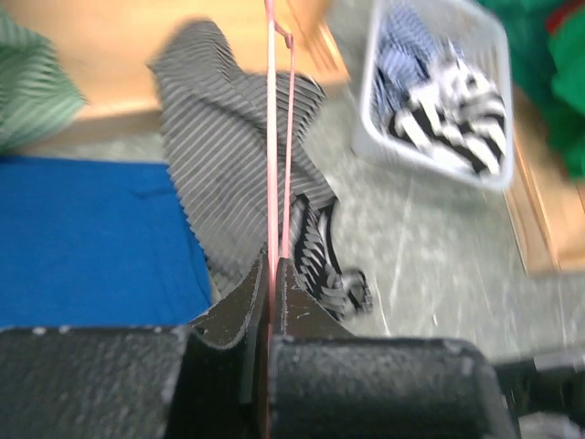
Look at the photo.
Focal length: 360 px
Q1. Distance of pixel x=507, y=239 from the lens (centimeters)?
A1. around 64.6 centimeters

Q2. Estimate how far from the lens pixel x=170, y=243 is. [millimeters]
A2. around 411 millimeters

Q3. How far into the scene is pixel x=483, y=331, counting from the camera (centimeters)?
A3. around 57.1 centimeters

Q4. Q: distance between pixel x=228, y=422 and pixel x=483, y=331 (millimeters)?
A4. around 620 millimeters

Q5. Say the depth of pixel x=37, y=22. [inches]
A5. around 17.6 inches

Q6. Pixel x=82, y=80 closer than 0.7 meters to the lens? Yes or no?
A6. yes

